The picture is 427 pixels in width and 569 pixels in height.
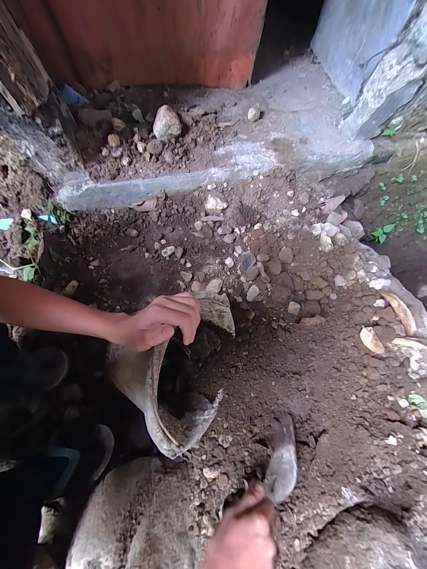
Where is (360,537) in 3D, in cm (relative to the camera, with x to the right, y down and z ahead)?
(21.6, 37.1, 31.9)

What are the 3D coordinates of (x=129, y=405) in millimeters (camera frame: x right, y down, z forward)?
(-195, 280, 510)

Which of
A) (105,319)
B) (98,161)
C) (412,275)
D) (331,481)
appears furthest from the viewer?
(412,275)

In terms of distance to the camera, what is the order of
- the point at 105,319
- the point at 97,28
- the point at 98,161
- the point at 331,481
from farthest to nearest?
the point at 97,28
the point at 98,161
the point at 331,481
the point at 105,319

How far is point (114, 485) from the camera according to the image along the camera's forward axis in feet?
1.285

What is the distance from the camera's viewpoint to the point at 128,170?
53.9cm

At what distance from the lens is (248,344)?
1.568ft

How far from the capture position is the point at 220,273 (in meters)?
0.544

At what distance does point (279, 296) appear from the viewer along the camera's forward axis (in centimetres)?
48.9

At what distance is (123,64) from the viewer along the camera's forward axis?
0.747 m

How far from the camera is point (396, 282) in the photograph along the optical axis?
0.537 m

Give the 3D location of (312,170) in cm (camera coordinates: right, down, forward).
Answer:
(28.6, -33.0, 61.3)

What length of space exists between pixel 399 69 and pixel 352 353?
639 millimetres

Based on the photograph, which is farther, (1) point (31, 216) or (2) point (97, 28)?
(2) point (97, 28)

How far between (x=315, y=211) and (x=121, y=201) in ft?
1.753

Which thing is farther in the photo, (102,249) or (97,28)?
(97,28)

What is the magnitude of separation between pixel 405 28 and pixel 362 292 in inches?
23.47

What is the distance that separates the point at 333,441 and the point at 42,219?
2.691ft

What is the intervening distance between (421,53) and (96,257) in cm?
87.4

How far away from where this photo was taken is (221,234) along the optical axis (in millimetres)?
570

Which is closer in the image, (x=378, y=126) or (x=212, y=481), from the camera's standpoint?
(x=212, y=481)

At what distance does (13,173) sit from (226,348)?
25.16 inches

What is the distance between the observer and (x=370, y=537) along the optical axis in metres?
0.314
